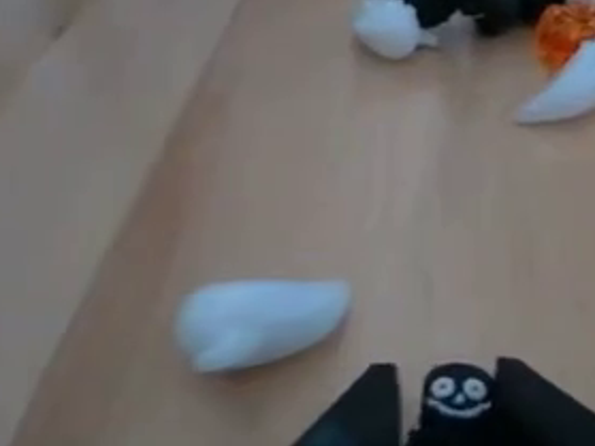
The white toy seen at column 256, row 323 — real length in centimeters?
2.8
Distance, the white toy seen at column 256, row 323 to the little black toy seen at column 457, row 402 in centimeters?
3.8
